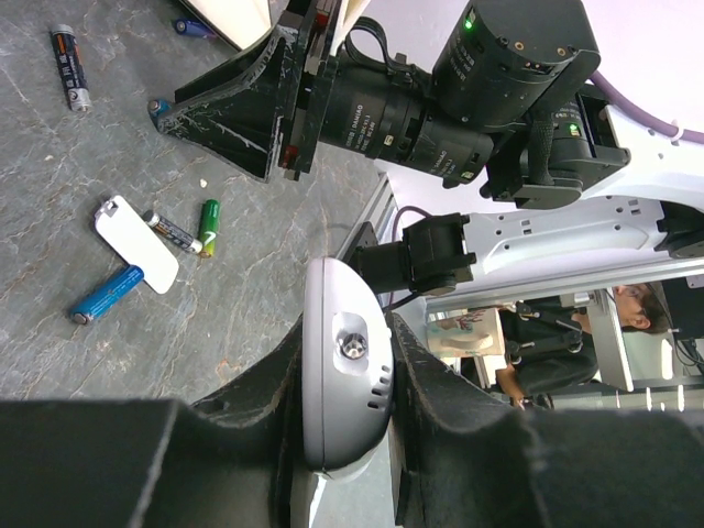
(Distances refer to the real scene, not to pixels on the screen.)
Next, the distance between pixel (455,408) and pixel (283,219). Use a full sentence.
The distance separating pixel (455,408) and pixel (283,219) is roughly 14.2 inches.
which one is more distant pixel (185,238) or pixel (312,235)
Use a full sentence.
Checking pixel (185,238) against pixel (312,235), the farther from the camera turns out to be pixel (312,235).
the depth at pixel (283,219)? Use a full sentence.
The z-distance from the camera to pixel (283,219) is 16.3 inches.
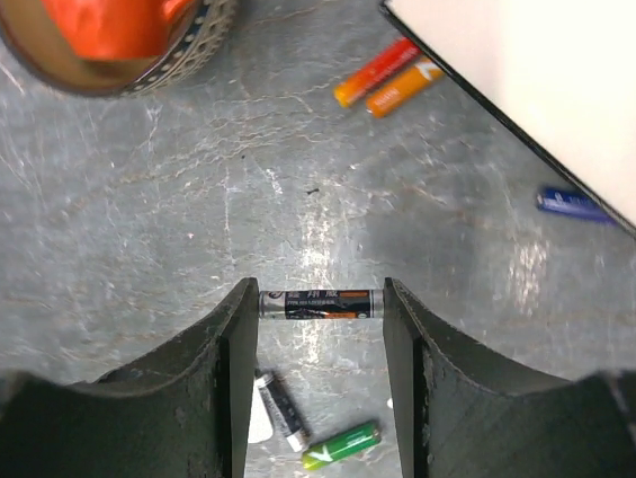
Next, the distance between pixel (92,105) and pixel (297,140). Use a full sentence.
The distance separating pixel (92,105) and pixel (297,140) is roughly 5.0 inches.
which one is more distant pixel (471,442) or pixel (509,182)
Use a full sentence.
Checking pixel (471,442) against pixel (509,182), the farther from the camera turns out to be pixel (509,182).
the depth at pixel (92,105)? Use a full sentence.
The z-distance from the camera to pixel (92,105) is 9.8 inches.
